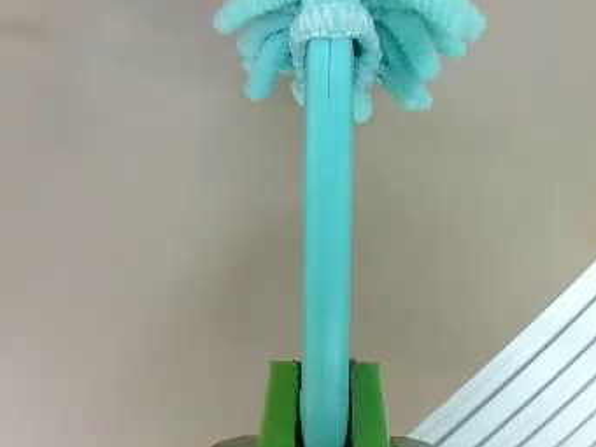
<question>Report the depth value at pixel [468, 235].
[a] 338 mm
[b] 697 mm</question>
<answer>a</answer>
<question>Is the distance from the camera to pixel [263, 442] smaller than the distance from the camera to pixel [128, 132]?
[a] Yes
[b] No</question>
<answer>a</answer>
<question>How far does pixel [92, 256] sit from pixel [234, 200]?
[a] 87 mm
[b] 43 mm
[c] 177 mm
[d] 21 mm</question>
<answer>a</answer>
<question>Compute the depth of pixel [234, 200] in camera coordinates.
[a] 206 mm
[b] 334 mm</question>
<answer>b</answer>
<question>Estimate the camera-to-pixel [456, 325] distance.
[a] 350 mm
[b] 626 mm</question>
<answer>a</answer>
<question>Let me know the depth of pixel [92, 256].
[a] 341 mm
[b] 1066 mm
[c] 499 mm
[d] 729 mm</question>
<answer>a</answer>
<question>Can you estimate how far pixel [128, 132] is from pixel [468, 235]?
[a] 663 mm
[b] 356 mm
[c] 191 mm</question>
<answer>c</answer>
